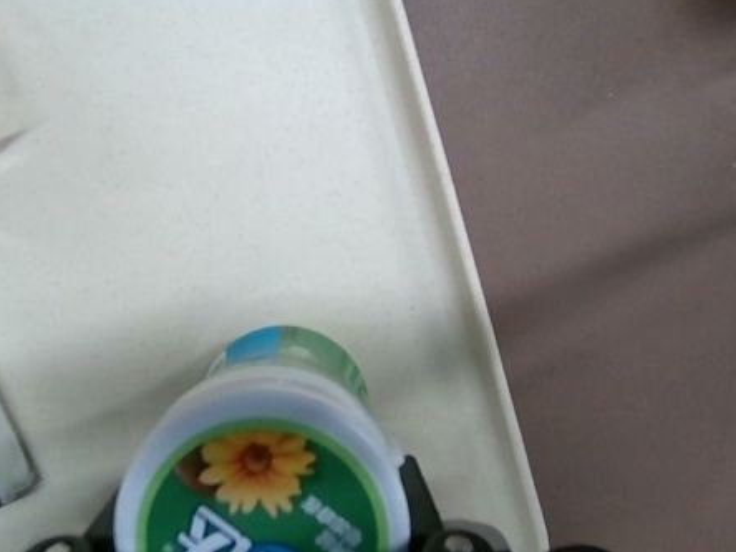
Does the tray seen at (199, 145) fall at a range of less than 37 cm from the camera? Yes
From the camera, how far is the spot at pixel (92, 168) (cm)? 18.8
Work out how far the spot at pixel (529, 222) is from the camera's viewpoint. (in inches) 8.1
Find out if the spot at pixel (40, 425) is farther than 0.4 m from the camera No
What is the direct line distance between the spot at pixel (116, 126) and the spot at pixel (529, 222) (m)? 0.132
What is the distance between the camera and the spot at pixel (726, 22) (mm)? 208
